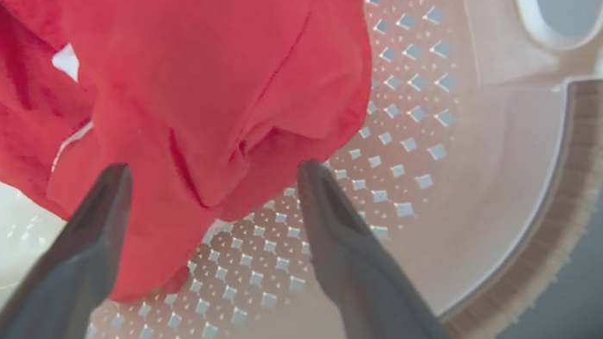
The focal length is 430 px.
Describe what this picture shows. A gripper with two dark fingers is held over a crumpled red cloth lying in a pale plastic basket with small diamond-shaped holes.
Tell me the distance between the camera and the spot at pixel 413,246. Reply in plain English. About 7 in from the camera.
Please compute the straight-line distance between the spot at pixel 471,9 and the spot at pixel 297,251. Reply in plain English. It comes to 5 in.
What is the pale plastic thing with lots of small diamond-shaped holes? A plastic basket
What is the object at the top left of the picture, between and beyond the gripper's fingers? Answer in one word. Cloth
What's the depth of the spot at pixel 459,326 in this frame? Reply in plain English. 5 in, roughly.
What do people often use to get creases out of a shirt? An iron
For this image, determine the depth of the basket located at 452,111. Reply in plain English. Its depth is about 7 in.
